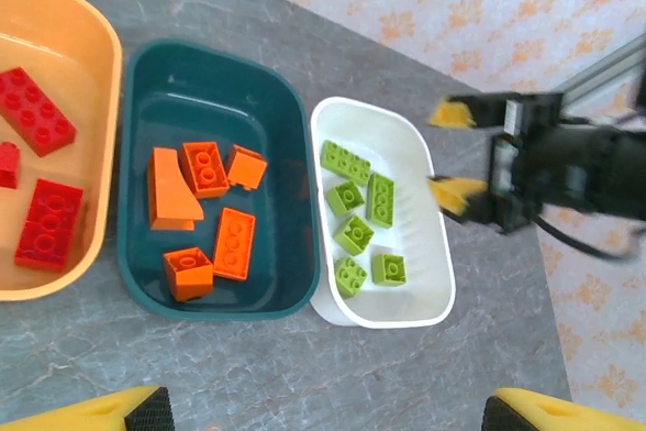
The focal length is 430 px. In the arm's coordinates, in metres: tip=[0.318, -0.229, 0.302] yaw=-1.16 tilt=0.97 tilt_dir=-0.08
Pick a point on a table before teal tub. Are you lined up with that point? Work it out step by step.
Table before teal tub: pixel (305, 407)
Going straight down, the gripper lands at: (114, 411)
Error right in the image ≈ 0.166 m
Error up in the image ≈ 0.003 m
Image right, in the arm's axes = (cos(yaw), sin(yaw)) = (cos(-1.16), sin(-1.16)) = (0.399, -0.917)
Image up, in the arm's axes = (-sin(yaw), cos(yaw)) = (0.917, 0.399)
Move = error right × image right + error up × image up = 0.166 × (0.399, -0.917) + 0.003 × (0.917, 0.399) = (0.069, -0.151) m
New position = tip + move = (0.318, -0.229) + (0.069, -0.151) = (0.387, -0.380) m
Distance to move = √(0.069² + (-0.151)²) = 0.166 m
Lined up (within 0.02 m)? 0.166 ≥ 0.02, so no
